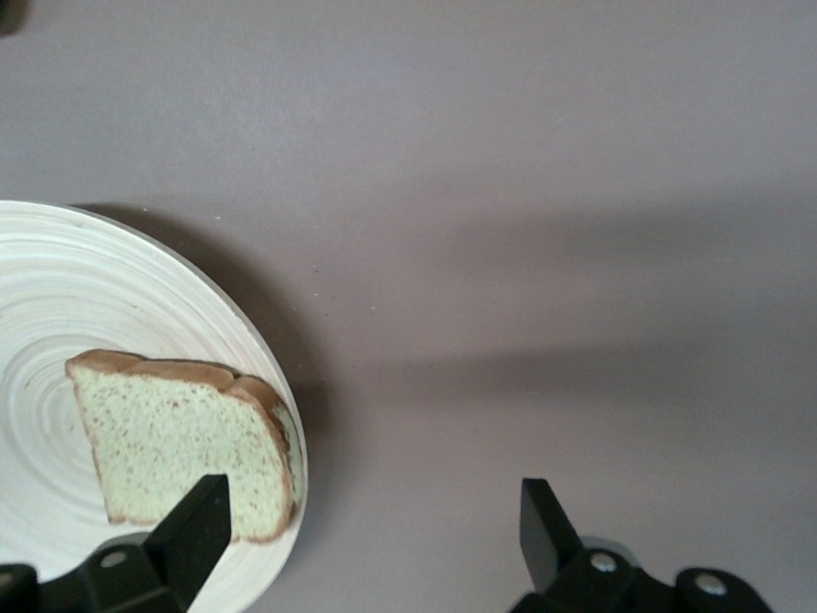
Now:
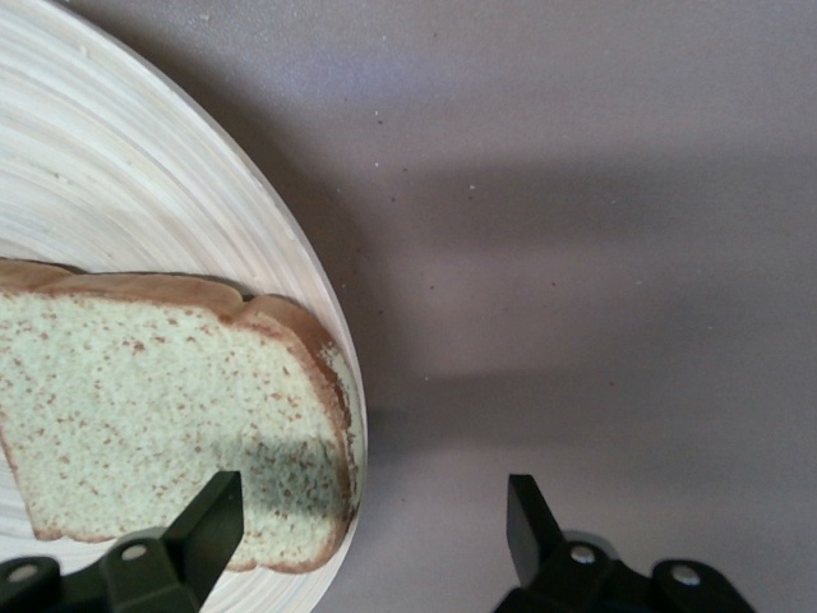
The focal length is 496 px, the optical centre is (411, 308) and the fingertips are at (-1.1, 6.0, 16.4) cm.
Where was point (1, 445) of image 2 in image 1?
[94, 460]
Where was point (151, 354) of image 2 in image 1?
[181, 409]
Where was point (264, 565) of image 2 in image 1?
[244, 538]
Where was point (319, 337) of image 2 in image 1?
[272, 401]
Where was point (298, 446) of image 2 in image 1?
[260, 462]
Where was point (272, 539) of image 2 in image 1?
[249, 521]
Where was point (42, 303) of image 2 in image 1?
[124, 379]
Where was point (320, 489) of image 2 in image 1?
[274, 489]
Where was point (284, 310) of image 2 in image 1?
[253, 386]
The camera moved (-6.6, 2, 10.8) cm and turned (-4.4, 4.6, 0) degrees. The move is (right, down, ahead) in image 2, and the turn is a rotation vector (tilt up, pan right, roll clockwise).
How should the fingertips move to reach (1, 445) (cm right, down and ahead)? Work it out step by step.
Same point in image 1: (94, 460)
Lens distortion: small
Corrected for the turn = (94, 460) rotated by (4.4, -4.6, 0) degrees = (42, 427)
Shift in x = 42 - 1 = 41 px
Pixels from centre = 42 - 411 = -369 px
Depth = (focal length · move right - pixels from centre · move ahead) / shift = (496 · (-6.6) - (-369) · 10.8) / 41 = (-3273.6 - (-3985.2)) / 41 = 711.6 / 41 = 17.4 cm
Right of the camera ≈ -14.5 cm
Down from the camera ≈ 4.8 cm
Offset = (right, down, depth) - fingertips = (-14.5, 4.8, 17.4) - (-1.1, 6.0, 16.4) = (-13.4, -1.2, 1.0) cm
Between the fingers? no
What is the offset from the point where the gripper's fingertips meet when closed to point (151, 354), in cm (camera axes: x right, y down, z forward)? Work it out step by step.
Same point in image 1: (181, 409)
Lens distortion: small, but the parallax is too slight for a reliable depth
Estimated depth ≈ 15.2 cm
Right of the camera = (x - centre x) · depth / focal length = (151 - 411) · 15.2 / 496 = -8.0 cm
Down from the camera = (y - centre y) · depth / focal length = (354 - 308) · 15.2 / 496 = 1.4 cm
Offset = (right, down, depth) - fingertips = (-8.0, 1.4, 15.2) - (-1.1, 6.0, 16.4) = (-6.9, -4.6, -1.2) cm
Between the fingers? no
